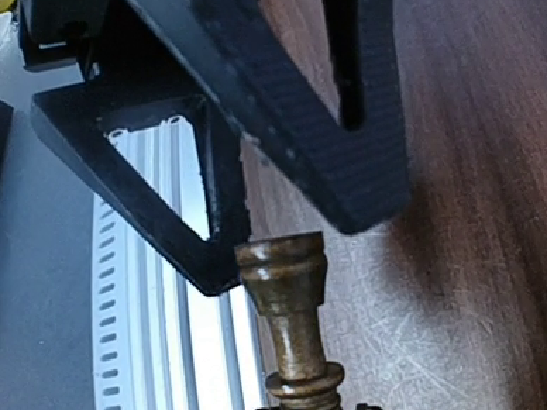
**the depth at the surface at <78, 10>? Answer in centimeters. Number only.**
10.2

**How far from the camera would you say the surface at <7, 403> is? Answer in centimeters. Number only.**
33.8

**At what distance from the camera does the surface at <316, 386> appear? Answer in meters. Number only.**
0.085

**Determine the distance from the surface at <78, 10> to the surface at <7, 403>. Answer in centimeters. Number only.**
36.4

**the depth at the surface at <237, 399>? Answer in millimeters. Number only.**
216

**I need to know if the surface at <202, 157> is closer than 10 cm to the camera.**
no

